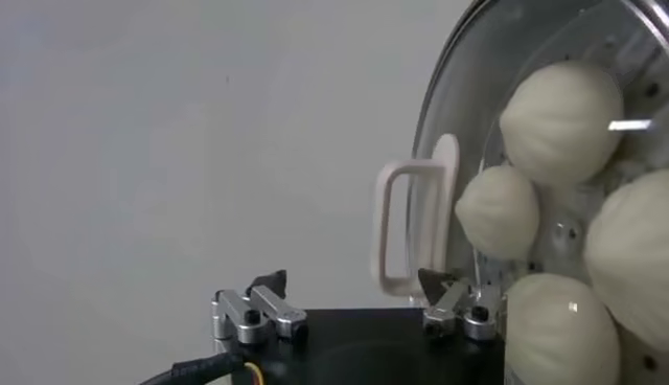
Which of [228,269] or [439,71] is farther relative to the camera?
[228,269]

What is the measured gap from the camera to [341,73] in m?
0.501

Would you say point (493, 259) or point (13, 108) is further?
point (13, 108)

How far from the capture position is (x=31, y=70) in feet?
1.624

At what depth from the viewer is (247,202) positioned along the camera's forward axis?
52.7cm

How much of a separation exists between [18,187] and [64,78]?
0.594ft

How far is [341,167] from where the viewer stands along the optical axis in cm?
52.5

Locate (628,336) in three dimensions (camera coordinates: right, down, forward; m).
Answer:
(0.154, 0.074, 0.180)

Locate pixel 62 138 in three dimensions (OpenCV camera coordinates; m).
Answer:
(-0.414, -0.086, 0.510)

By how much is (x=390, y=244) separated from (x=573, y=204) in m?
0.337

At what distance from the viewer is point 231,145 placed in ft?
1.688

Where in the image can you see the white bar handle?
[415,224]

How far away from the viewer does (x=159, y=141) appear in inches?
20.25

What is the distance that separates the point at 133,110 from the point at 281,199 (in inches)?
10.10

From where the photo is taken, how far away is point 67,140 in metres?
0.510

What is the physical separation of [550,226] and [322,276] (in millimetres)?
369

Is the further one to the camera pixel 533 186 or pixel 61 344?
pixel 61 344

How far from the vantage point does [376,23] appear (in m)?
0.493
